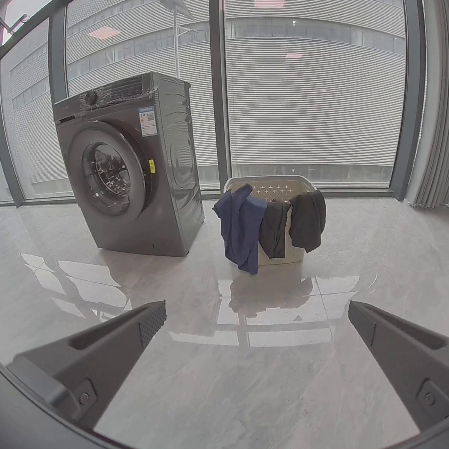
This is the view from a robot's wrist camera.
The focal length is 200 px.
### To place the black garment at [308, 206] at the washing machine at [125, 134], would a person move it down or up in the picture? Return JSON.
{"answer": "up"}

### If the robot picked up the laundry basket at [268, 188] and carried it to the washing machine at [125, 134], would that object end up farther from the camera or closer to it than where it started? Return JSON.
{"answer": "closer"}

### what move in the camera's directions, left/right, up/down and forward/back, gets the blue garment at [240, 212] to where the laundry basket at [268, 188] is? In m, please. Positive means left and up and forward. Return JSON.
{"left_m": -0.120, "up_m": 0.109, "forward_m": 0.270}

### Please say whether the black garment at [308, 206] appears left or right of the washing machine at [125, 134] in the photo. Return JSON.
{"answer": "right"}

